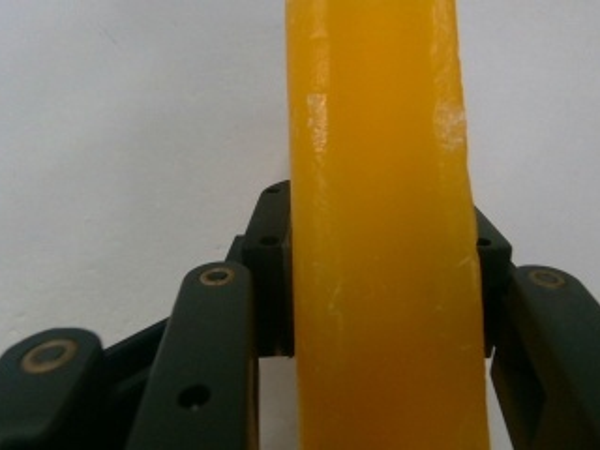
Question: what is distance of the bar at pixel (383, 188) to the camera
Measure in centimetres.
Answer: It's about 6.4 centimetres away.

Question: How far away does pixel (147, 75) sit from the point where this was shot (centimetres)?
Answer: The depth is 13.6 centimetres.

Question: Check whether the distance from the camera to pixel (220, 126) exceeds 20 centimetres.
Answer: No.

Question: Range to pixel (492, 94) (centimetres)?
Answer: I'd estimate 13.4 centimetres.

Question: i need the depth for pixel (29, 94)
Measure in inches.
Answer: About 5.3 inches.

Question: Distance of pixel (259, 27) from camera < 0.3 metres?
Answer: Yes.

